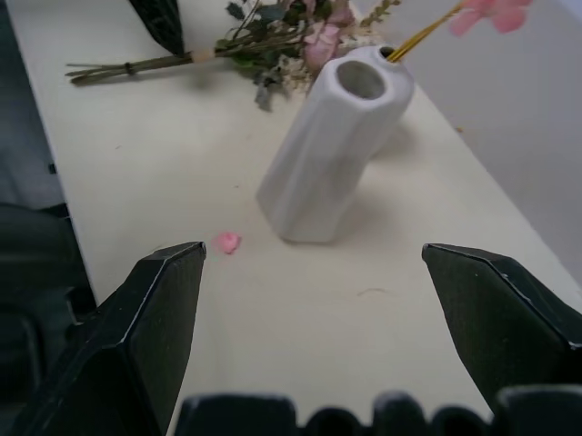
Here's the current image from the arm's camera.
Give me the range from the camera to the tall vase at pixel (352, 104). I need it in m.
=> approx. 0.194 m
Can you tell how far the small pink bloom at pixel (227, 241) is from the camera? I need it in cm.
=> approx. 29.1 cm
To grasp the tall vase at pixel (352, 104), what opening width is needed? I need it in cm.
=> approx. 5.4 cm
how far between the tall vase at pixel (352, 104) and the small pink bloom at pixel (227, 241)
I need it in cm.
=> approx. 15.1 cm
